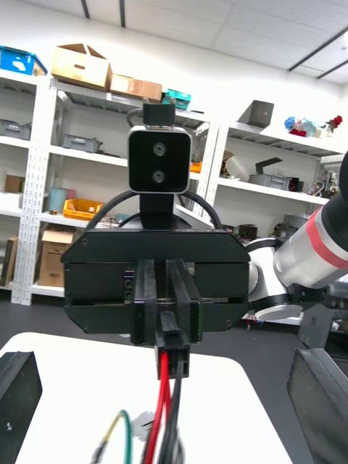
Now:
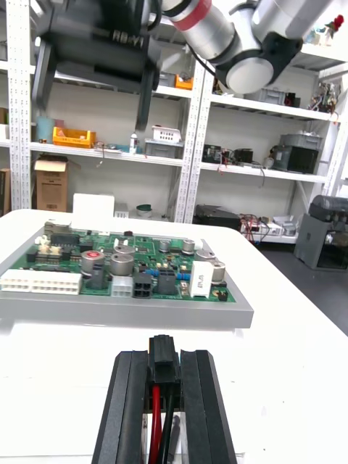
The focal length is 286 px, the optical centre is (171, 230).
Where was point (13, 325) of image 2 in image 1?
out of view
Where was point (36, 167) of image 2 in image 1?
[44, 238]
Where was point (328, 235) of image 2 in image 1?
[334, 323]
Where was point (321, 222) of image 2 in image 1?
[326, 309]
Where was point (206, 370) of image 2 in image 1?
on the gripper
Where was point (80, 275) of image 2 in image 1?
out of view
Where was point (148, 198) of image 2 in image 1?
hidden
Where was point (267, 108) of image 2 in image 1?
[271, 192]
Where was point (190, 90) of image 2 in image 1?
[198, 173]
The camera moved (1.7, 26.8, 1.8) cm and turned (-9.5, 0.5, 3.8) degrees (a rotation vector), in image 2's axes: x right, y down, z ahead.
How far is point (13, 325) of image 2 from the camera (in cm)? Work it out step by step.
In image 1: out of view, so can't triangulate
Depth ~ 20.6 cm
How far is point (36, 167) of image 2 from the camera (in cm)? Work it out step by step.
In image 1: (44, 238)
Lens distortion: small
Without the rotation = (44, 238) rotated by (9.5, -0.5, -3.8) degrees = (39, 199)
Shift in y = 199 - 167 = 32 px
Pixels from centre = 199 - 230 = -31 px
Depth = (focal length * move down - pixels from centre * move ahead) / shift = (286 * 26.8 - (-31) * 1.8) / 32 = (7664.8 - (-55.8)) / 32 = 7720.6 / 32 = 241.3 cm
